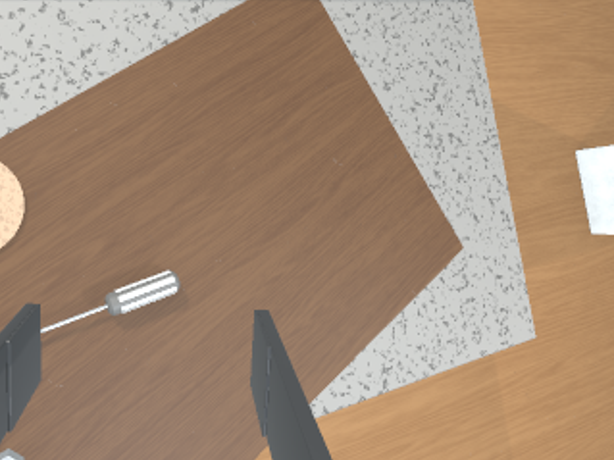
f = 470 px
farther one between the screwdriver near (133, 295) and the spot at (368, 285): The spot at (368, 285).
the spot at (541, 203)-the spot at (91, 453) closer to camera: The spot at (91, 453).
measured depth of the spot at (437, 324): 602mm.
true distance the spot at (358, 270) to the screwdriver near (133, 295): 254mm.
